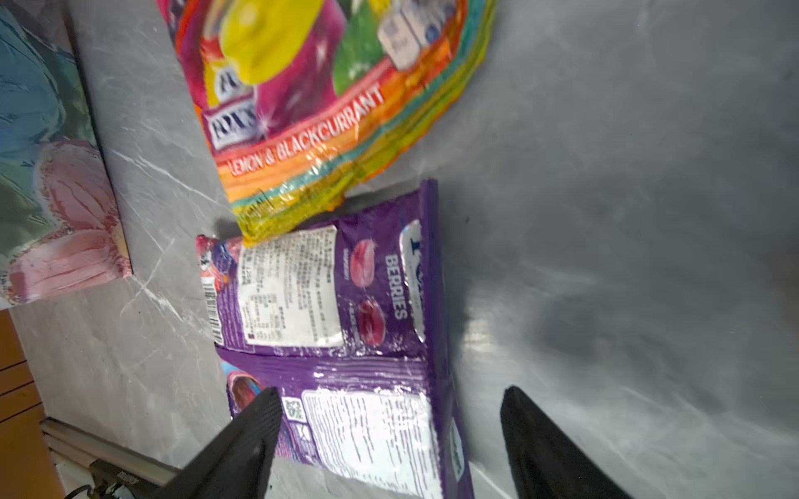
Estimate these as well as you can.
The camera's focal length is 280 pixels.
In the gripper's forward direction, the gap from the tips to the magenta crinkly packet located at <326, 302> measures 3.3 centimeters.
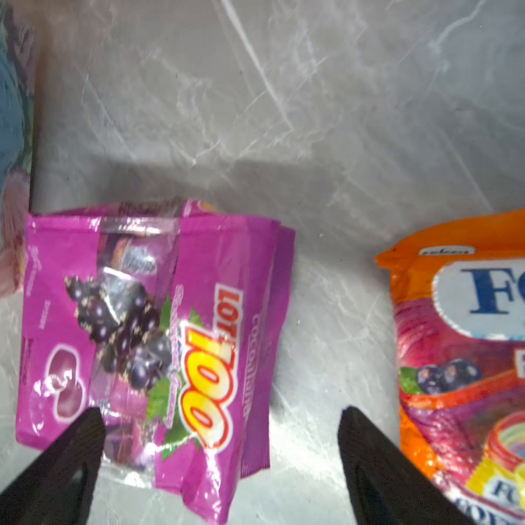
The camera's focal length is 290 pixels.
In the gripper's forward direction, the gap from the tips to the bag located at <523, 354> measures 3.3 centimeters.
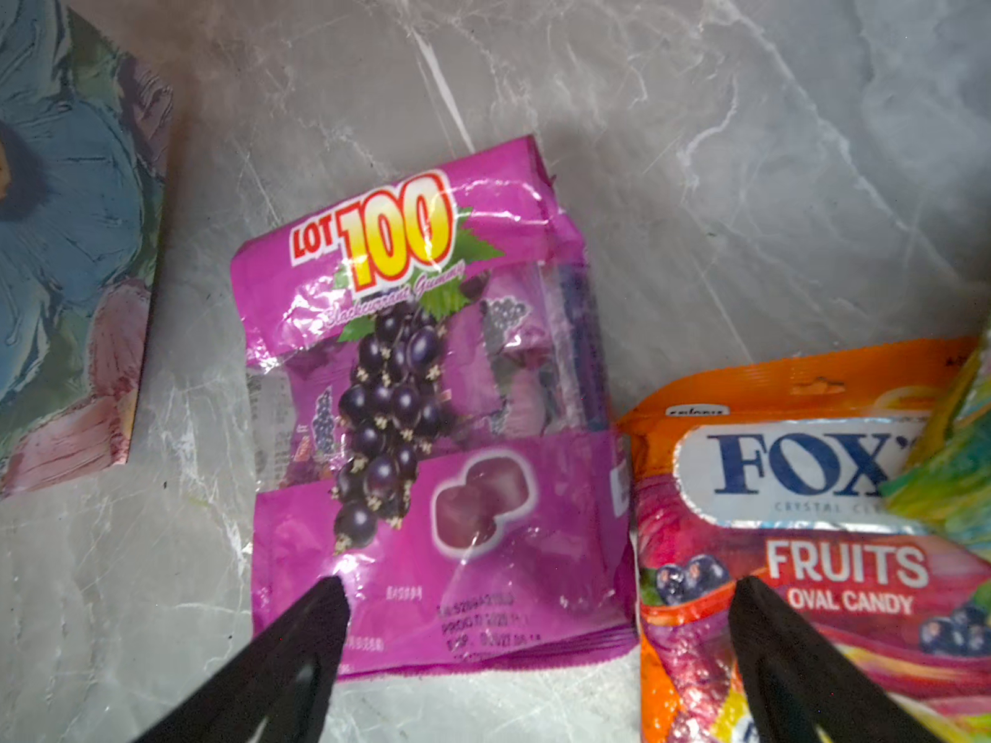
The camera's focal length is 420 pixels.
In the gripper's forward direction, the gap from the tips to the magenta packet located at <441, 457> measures 4.5 centimeters.
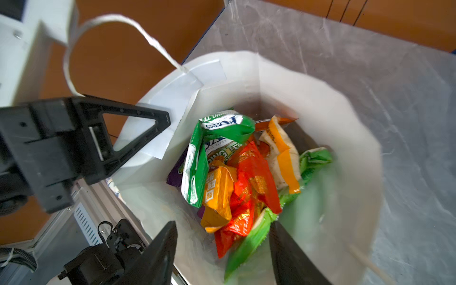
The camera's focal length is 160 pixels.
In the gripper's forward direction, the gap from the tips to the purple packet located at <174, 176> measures 13.4 centimeters.
